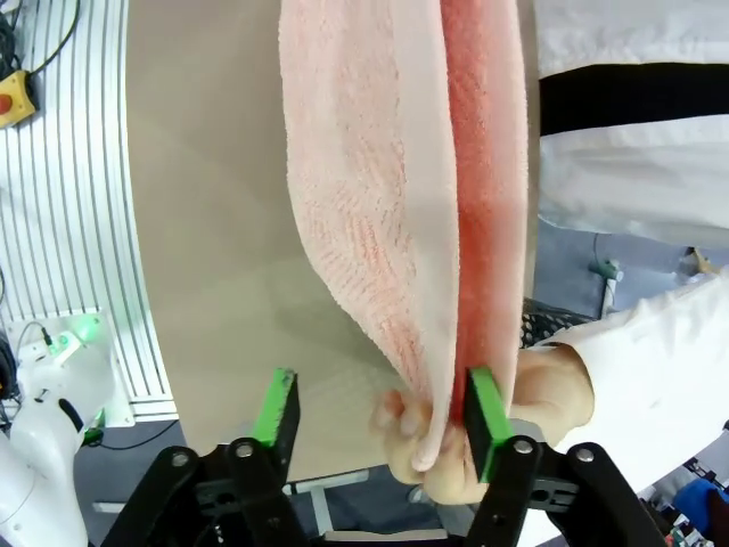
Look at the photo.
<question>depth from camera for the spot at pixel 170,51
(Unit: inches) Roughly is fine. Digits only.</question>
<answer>17</answer>
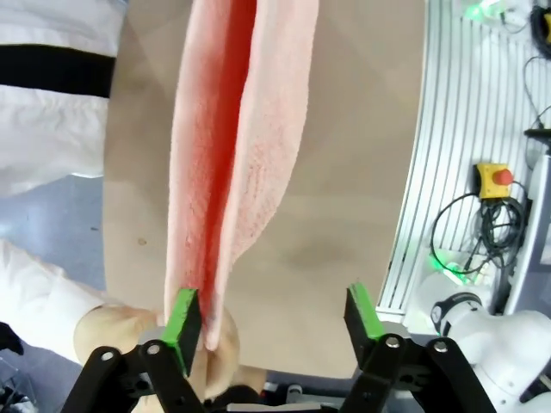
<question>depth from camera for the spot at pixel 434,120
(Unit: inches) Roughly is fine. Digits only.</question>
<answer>25</answer>
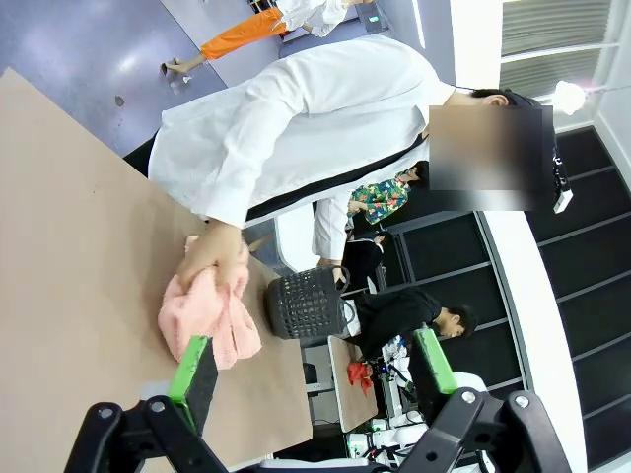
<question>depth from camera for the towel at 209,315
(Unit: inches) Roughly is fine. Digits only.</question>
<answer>23</answer>
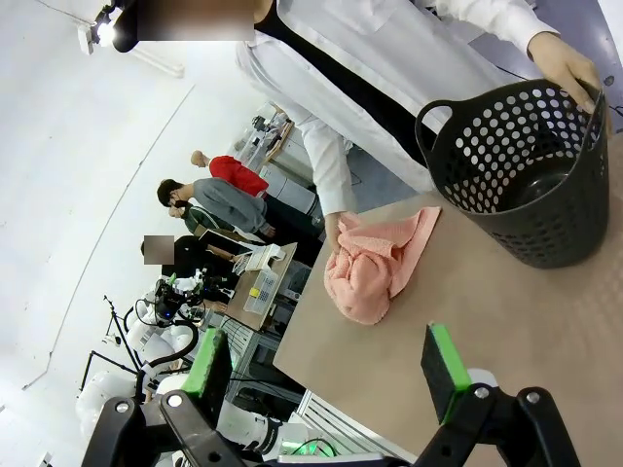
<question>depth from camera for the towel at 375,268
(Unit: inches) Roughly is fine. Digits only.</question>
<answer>32</answer>
